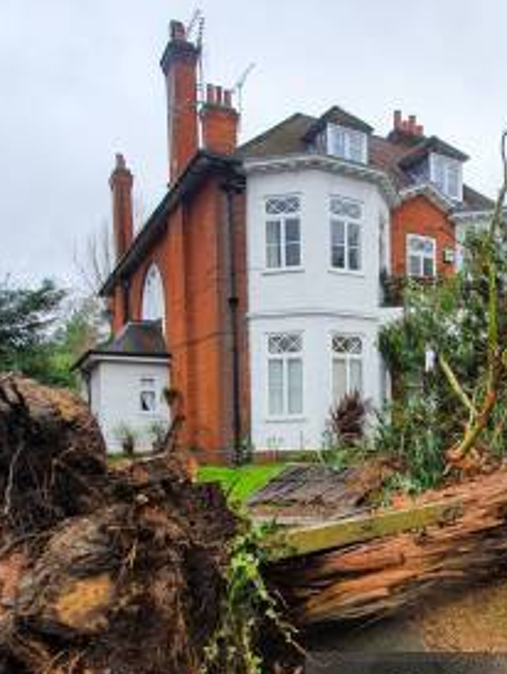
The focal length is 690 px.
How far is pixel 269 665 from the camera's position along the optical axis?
346cm

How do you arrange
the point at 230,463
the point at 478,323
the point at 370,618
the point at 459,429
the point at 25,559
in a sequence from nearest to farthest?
1. the point at 25,559
2. the point at 370,618
3. the point at 459,429
4. the point at 478,323
5. the point at 230,463

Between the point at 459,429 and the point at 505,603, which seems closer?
the point at 505,603

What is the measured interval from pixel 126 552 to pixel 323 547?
1.22 metres

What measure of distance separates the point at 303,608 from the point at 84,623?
1436 millimetres

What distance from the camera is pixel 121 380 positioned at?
23.6 m

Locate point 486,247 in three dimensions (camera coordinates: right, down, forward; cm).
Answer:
(224, -85, 666)

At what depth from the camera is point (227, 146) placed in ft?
65.9

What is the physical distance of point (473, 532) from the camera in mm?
4315

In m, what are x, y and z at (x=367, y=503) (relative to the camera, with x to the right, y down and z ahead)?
(0.92, 1.34, 5.39)

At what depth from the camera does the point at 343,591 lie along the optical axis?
3718 millimetres

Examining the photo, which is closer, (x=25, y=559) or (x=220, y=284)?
(x=25, y=559)

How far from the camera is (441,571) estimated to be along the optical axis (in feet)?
13.5

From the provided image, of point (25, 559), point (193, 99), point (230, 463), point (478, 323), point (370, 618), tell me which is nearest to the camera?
point (25, 559)

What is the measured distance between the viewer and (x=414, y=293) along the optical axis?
8577 millimetres

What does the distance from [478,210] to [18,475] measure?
23.7m

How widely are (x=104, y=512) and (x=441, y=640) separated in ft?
7.10

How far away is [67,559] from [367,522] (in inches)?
70.7

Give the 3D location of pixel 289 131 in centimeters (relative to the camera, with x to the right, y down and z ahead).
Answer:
(118, -572, 2151)

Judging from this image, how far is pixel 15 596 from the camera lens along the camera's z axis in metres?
2.80

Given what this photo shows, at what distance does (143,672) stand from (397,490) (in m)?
3.47

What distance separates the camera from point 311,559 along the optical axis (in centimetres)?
372

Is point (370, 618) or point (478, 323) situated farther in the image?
point (478, 323)
